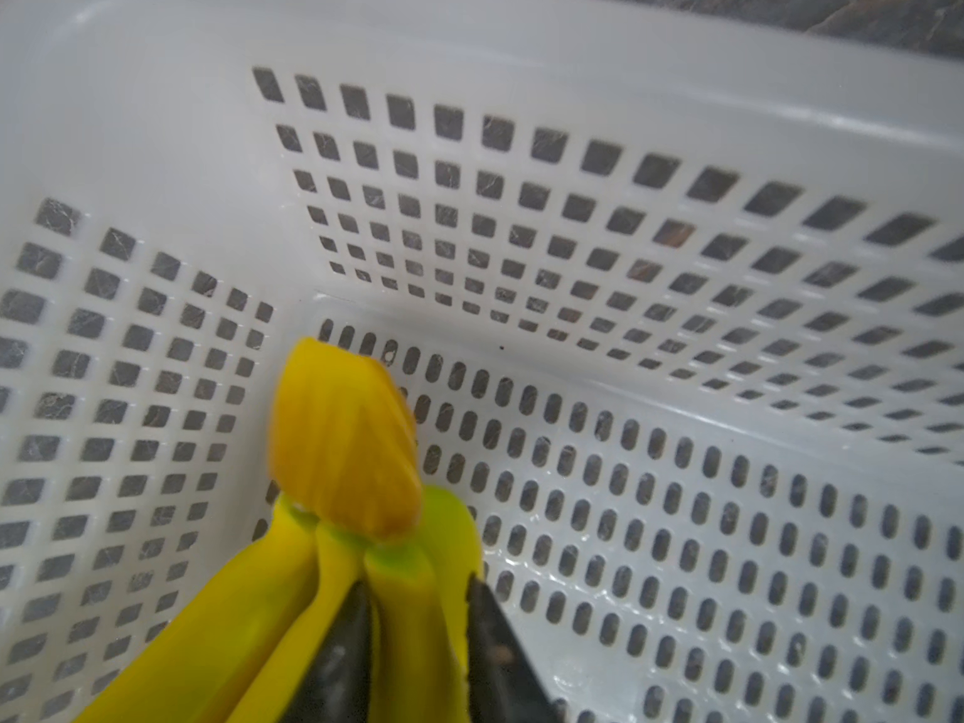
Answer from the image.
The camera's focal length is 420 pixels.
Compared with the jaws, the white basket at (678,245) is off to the right.
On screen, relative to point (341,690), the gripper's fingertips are higher.
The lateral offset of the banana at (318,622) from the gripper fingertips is 2.1 cm left.
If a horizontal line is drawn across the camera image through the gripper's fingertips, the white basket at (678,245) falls above it.
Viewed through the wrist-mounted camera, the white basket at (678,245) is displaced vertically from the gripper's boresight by 6.8 cm up.
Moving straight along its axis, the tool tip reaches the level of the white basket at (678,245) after 2.9 cm.
